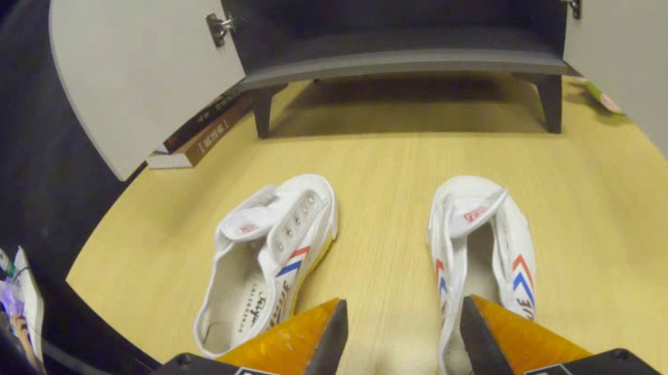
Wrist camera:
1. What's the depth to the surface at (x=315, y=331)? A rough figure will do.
11 centimetres
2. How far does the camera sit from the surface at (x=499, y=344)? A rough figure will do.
8 centimetres
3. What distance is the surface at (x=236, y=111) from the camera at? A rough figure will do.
58 centimetres
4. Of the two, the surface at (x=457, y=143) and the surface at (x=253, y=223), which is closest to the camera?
the surface at (x=253, y=223)
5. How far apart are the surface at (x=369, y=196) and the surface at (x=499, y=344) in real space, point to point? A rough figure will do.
25 centimetres
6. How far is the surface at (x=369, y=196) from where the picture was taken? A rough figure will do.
33 centimetres
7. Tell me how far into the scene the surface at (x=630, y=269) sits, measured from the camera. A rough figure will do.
16 centimetres
